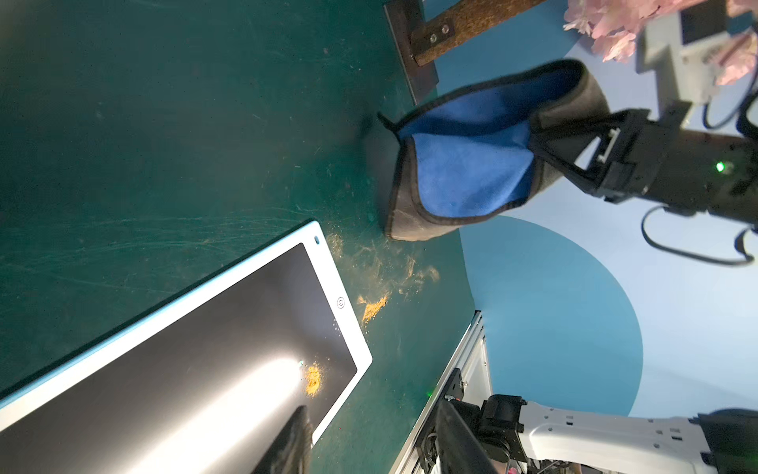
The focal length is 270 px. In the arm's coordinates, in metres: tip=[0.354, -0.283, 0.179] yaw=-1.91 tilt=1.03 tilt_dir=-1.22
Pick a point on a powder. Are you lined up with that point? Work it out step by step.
Powder: at (312, 380)
Spot straight below the gripper: (199, 342)
Error right in the picture ≈ 0.108 m
Error up in the picture ≈ -0.053 m
Picture right, in the arm's axes = (cos(yaw), sin(yaw)) = (cos(-1.91), sin(-1.91)) = (-0.333, -0.943)
Picture up, in the arm's axes = (-sin(yaw), cos(yaw)) = (0.943, -0.333)
Move = error right × picture right + error up × picture up = 0.108 × (-0.333, -0.943) + (-0.053) × (0.943, -0.333) = (-0.086, -0.084) m
Goal = tip + move = (0.354, -0.283) + (-0.086, -0.084) = (0.268, -0.367) m
Distance to move = √((-0.086)² + (-0.084)²) = 0.120 m
Lined up (within 0.02 m)? 0.120 ≥ 0.02, so no
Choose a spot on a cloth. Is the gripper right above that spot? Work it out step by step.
Cloth: at (462, 164)
Spot straight below the gripper: (199, 342)
Error right in the picture ≈ 0.199 m
Error up in the picture ≈ 0.158 m
Picture right, in the arm's axes = (cos(yaw), sin(yaw)) = (cos(-1.91), sin(-1.91)) = (-0.333, -0.943)
Picture up, in the arm's axes = (-sin(yaw), cos(yaw)) = (0.943, -0.333)
Move = error right × picture right + error up × picture up = 0.199 × (-0.333, -0.943) + 0.158 × (0.943, -0.333) = (0.083, -0.240) m
Goal = tip + move = (0.354, -0.283) + (0.083, -0.240) = (0.437, -0.523) m
Distance to move = √(0.083² + (-0.240)²) = 0.254 m
Lined up (within 0.02 m)? 0.254 ≥ 0.02, so no
